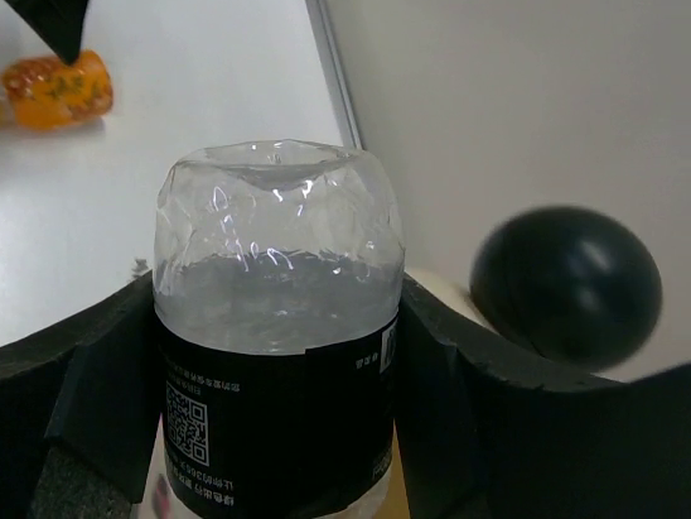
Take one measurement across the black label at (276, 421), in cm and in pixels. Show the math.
Actual size ~ 5.3 cm
Edges: (164, 424), (392, 418)
Size in the image = sqrt((392 - 164)**2 + (424 - 418)**2) = 228 px
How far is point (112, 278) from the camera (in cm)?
45.9
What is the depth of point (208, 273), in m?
0.10
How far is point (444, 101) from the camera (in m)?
0.63
